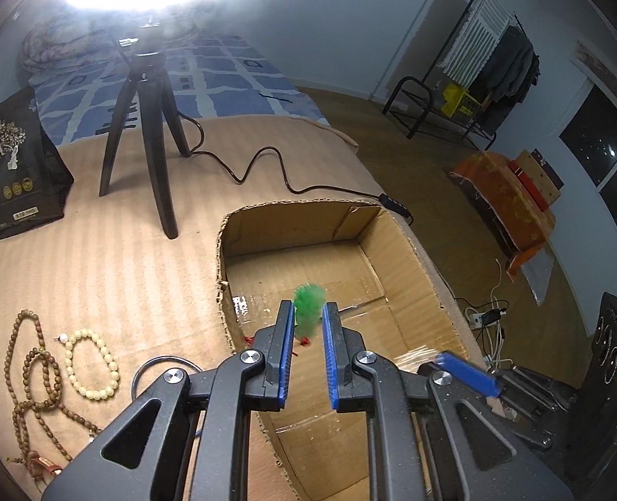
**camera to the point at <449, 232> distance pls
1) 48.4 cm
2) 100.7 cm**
2)

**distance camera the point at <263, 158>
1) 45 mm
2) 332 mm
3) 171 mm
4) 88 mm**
2)

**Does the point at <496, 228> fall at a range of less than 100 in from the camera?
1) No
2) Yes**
2)

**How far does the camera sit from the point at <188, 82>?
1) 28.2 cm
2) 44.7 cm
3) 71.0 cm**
2)

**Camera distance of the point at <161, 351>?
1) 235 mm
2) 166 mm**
2)

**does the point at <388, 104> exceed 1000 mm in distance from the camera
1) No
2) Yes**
2)

